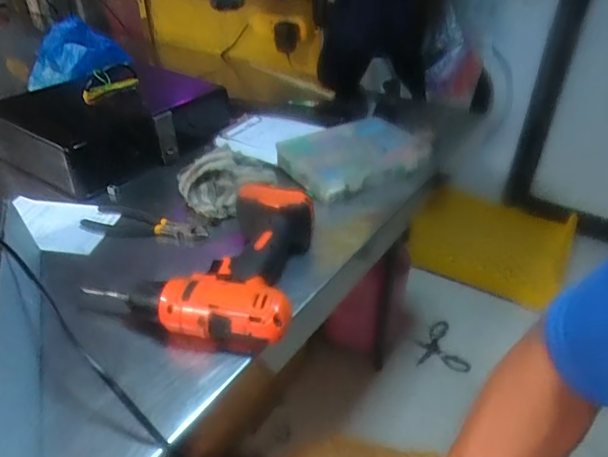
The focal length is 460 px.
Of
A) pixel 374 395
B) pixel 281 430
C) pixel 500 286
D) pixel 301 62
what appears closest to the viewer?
pixel 301 62

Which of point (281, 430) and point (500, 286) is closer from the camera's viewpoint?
point (281, 430)

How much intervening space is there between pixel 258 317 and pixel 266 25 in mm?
801

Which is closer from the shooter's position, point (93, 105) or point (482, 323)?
point (93, 105)

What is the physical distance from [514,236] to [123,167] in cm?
148.4

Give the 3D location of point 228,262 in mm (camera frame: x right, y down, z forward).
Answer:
(-72, 33, 448)

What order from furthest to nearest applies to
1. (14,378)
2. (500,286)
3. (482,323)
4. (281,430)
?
(500,286) → (482,323) → (281,430) → (14,378)

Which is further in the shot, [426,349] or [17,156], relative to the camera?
[426,349]

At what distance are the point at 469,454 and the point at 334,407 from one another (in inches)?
36.53

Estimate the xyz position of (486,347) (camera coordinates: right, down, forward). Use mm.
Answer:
(519, 337, 1330)

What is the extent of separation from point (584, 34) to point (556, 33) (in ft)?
0.531

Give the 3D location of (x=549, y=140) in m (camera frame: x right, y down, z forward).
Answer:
(0.943, -0.338, 1.778)

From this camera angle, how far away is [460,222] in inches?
65.54

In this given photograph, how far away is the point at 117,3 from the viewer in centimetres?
122.5

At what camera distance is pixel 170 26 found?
1167 millimetres

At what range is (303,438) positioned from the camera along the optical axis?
1174 millimetres

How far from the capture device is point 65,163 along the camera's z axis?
1.913ft

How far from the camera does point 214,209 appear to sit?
1.906 feet

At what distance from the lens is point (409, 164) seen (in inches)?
26.33

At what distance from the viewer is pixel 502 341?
136.1 cm

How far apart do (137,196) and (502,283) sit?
1.437 meters

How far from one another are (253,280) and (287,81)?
0.719 m

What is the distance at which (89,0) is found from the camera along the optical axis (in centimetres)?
125.5
